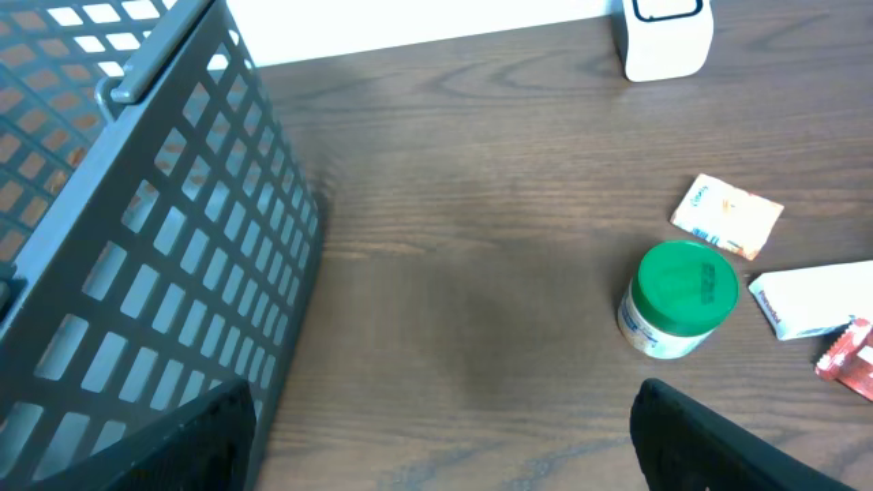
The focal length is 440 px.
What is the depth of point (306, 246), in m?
0.42
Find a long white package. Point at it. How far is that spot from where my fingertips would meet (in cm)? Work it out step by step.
Where the fingertips would meet: at (436, 403), depth ≈ 9.5 cm
Long white package: at (810, 299), depth ≈ 34.6 cm
Ahead = object depth − fingertip depth = 34.6 − 9.5 = 25.1 cm
Right of the fingertips ≈ 29.3 cm
Down from the fingertips ≈ 0.8 cm
Distance = √(ahead² + right² + down²) = √(25.1² + 29.3² + 0.8²) = 38.6 cm
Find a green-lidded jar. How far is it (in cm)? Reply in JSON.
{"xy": [679, 299], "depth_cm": 30.4}
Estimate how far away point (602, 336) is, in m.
0.38
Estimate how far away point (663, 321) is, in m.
0.31
